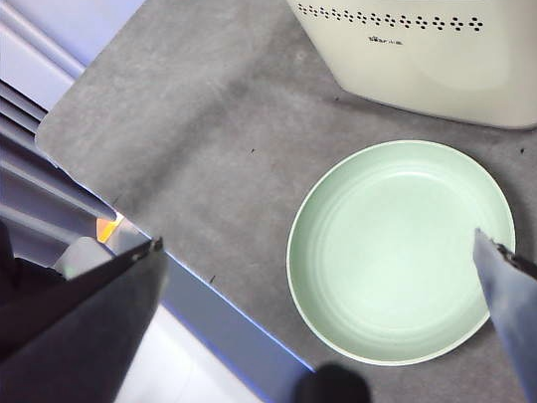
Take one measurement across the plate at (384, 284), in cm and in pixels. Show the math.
Physical size ≈ 20.2 cm
Opposite edges: (356, 359), (438, 145)
Apparent size = √((438 − 356)² + (359 − 145)²) = 229 px
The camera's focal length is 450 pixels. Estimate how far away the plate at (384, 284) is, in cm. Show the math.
Distance = focal length × physical size / apparent size = 450 × 20.2 / 229 = 39.7 cm
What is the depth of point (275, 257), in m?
0.456
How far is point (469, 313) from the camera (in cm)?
35.0
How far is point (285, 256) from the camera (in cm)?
45.2
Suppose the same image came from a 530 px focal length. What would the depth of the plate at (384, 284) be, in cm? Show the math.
Distance = focal length × physical size / apparent size = 530 × 20.2 / 229 = 46.8 cm
